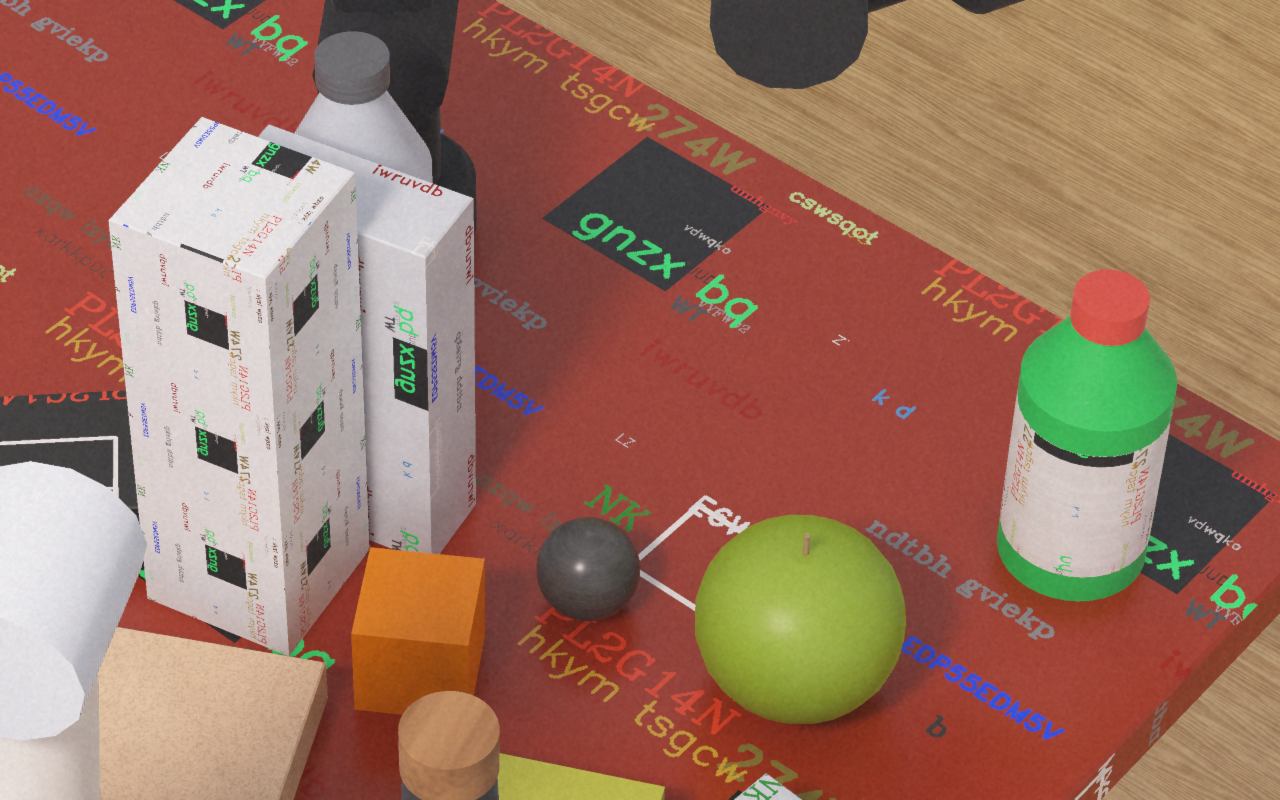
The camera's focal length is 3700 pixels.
- Report the depth value at the block at pixel (416, 628).
- about 4.8 ft
- From the camera's viewpoint, is the ball at pixel (588, 569) closer in than the spot at (1049, 295)? (yes/no)
- yes
- Checking: how far is the bottle at pixel (1087, 445) from my camera right now?
- about 4.8 ft
- What is the depth value of the spot at (857, 572)?
- about 4.8 ft
